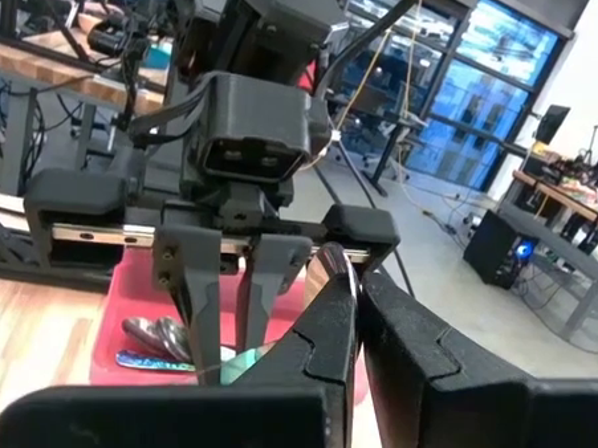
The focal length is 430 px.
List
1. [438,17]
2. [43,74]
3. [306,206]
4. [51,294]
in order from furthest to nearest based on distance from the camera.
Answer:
[438,17], [306,206], [43,74], [51,294]

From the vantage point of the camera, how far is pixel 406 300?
0.290 ft

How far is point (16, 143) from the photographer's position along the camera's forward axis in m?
1.43

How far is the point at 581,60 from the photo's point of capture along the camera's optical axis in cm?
480.2

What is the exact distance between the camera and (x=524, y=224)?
130.05 inches

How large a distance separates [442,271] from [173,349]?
9.877ft

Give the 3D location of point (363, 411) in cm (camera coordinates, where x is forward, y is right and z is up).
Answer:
(47.3, 7.3, -20.7)

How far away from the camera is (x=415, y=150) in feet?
17.30

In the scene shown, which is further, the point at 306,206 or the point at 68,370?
the point at 306,206

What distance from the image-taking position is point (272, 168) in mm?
210

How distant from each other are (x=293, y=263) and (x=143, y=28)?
57.54 inches

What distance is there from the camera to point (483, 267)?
3355 mm

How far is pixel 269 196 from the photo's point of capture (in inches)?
9.20

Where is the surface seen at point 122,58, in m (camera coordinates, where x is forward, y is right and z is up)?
(1.421, -0.567, 0.534)

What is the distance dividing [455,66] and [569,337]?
11.116ft

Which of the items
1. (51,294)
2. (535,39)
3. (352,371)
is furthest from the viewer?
(535,39)

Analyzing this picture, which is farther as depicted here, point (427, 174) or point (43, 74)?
point (427, 174)

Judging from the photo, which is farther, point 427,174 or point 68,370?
point 427,174

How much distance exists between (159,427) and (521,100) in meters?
6.08

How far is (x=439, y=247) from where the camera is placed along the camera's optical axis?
366.5 cm

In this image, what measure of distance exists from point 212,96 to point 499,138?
5846mm

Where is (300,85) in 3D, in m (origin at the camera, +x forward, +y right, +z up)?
(0.251, 0.001, 0.081)

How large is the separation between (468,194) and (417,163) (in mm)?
777
